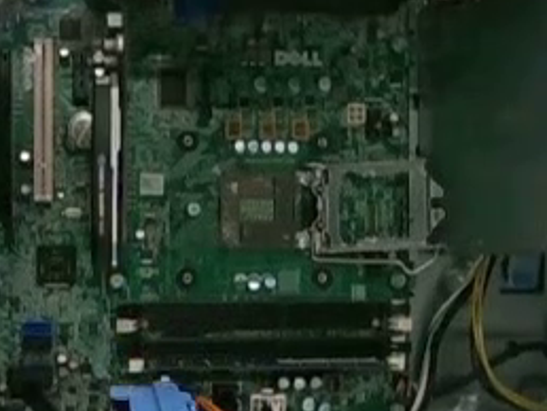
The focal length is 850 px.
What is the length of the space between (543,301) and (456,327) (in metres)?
0.055

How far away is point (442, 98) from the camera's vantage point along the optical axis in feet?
1.555

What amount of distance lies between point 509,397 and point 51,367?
241 millimetres

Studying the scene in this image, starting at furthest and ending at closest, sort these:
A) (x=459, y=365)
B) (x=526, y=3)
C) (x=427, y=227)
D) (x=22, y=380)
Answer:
(x=459, y=365) → (x=427, y=227) → (x=22, y=380) → (x=526, y=3)

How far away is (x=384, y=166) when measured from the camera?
482mm

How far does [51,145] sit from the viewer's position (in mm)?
435

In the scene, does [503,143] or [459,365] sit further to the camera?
[459,365]

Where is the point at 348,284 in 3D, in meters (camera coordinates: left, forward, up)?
(-0.040, 0.479, -0.045)

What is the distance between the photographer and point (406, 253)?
0.485 metres

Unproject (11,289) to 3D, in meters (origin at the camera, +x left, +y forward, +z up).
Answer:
(0.140, 0.436, -0.045)

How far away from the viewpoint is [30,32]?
0.448 m

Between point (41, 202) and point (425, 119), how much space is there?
21.6cm

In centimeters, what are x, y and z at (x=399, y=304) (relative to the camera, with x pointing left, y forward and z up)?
(-6.8, 48.0, -5.5)

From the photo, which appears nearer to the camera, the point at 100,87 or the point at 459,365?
the point at 100,87

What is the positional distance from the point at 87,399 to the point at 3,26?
207mm

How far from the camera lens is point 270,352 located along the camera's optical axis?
0.460 m

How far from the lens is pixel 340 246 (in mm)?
471

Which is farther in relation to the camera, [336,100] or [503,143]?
[336,100]

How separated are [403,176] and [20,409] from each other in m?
0.244

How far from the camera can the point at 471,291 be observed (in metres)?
0.481

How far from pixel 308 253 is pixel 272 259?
0.020 meters

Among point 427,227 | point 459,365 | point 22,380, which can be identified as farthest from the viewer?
point 459,365

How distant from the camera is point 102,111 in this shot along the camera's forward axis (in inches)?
17.54
